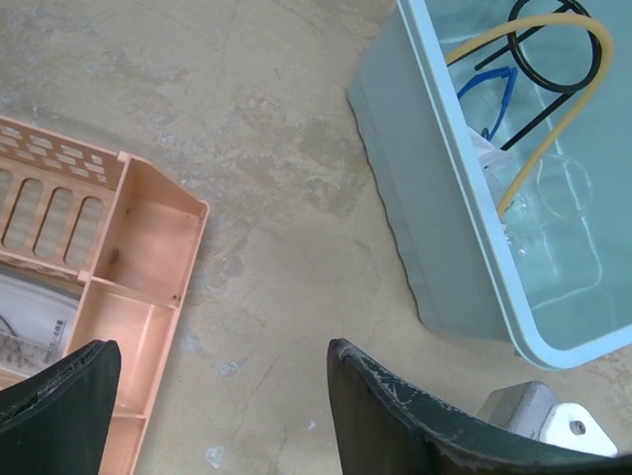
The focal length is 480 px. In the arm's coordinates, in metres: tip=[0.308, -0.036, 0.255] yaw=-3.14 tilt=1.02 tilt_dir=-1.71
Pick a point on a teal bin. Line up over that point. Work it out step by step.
Teal bin: at (604, 282)
Spot straight below the gripper: (171, 352)
Gap right in the image: about 0.385 m
Gap up in the image: about 0.064 m
Image right, in the arm's axes = (cos(yaw), sin(yaw)) = (cos(-3.14), sin(-3.14)) = (-1.000, -0.002)
Image up, in the arm's axes = (-sin(yaw), cos(yaw)) = (0.002, -1.000)
Move = gap right * image right + gap up * image up = 0.385 * (-1.000, -0.002) + 0.064 * (0.002, -1.000) = (-0.385, -0.065) m
Goal = tip + move = (0.308, -0.036) + (-0.385, -0.065) = (-0.077, -0.101) m
Distance to move = sqrt((-0.385)^2 + (-0.065)^2) = 0.390 m
Lined up before moving (within 0.02 m)? 0.390 >= 0.02, so no
